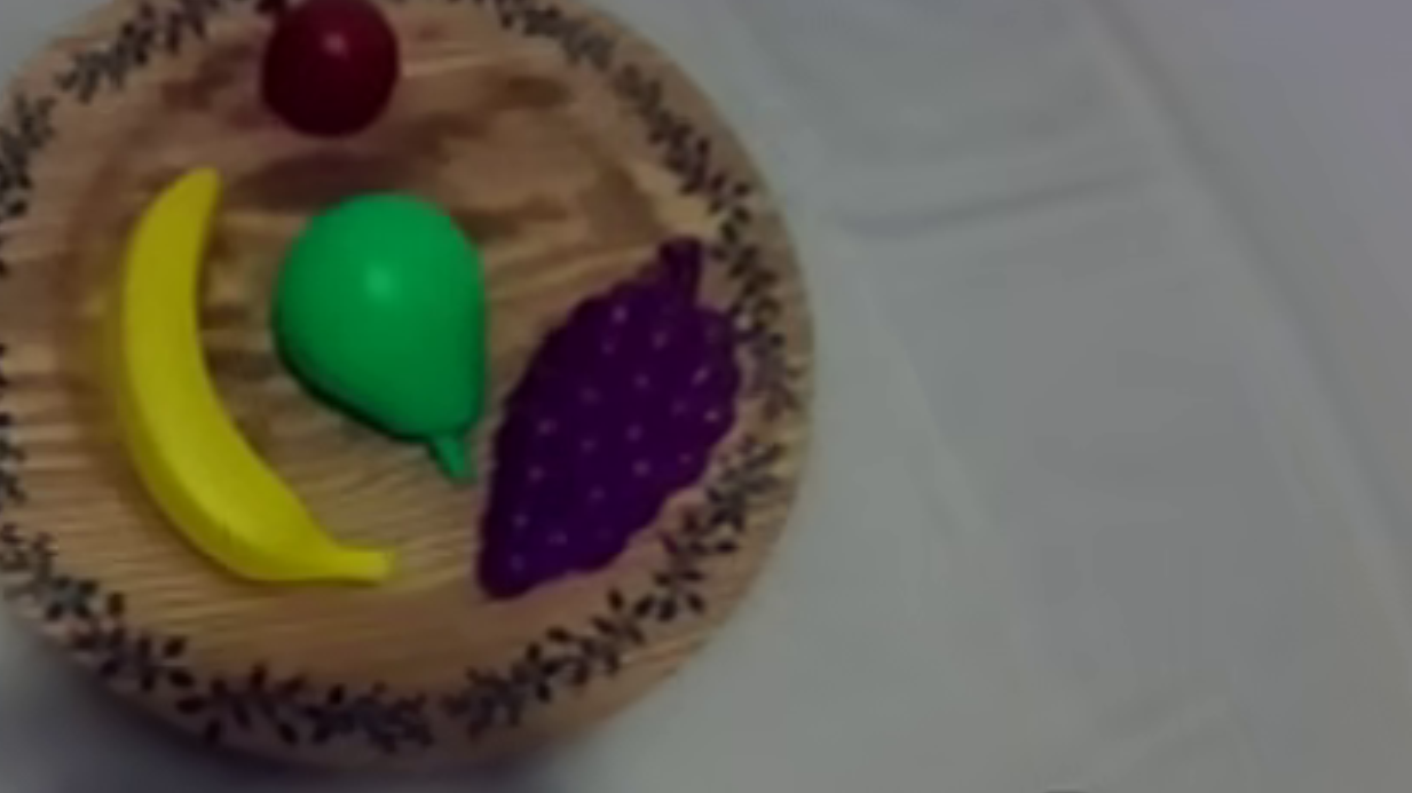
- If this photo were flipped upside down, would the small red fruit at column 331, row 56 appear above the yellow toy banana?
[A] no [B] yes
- A
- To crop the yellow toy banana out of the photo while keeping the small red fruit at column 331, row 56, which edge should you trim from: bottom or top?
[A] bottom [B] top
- A
